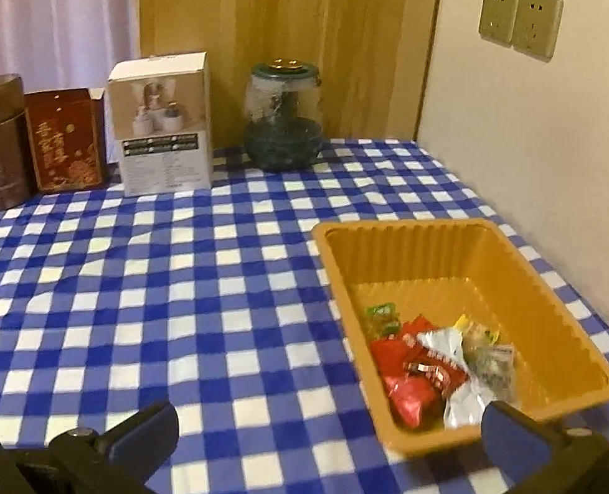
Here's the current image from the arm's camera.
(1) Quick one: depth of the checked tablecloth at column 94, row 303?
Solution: around 0.463 metres
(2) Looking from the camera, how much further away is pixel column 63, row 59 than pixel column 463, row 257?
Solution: around 0.845 metres
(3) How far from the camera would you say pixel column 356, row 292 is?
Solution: around 0.493 metres
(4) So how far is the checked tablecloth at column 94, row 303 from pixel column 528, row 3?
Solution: around 0.663 metres
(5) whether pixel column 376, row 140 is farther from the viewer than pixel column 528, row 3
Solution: yes
